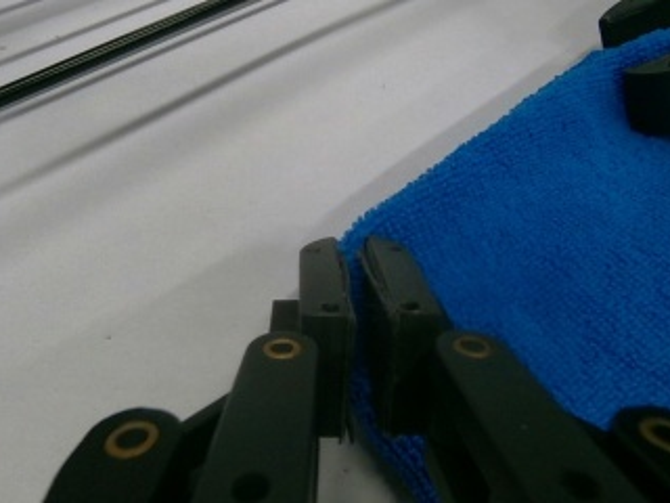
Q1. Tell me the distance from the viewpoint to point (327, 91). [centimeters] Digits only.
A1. 14.3

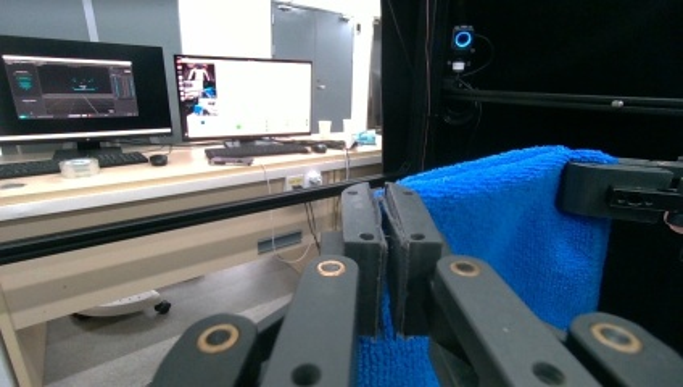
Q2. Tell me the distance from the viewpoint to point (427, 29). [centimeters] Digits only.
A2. 121.9

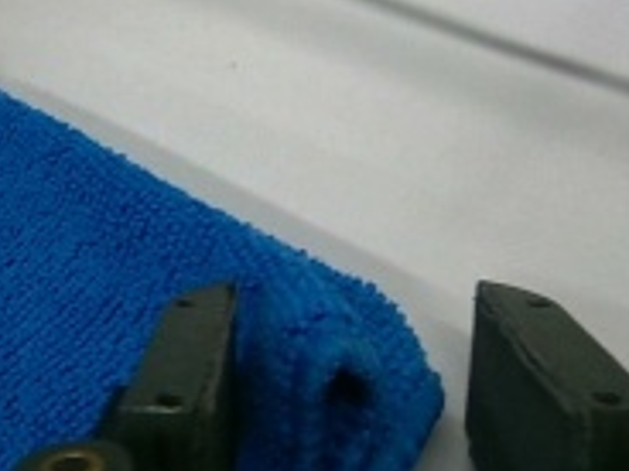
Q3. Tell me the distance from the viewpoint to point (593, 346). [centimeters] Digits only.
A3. 7.7

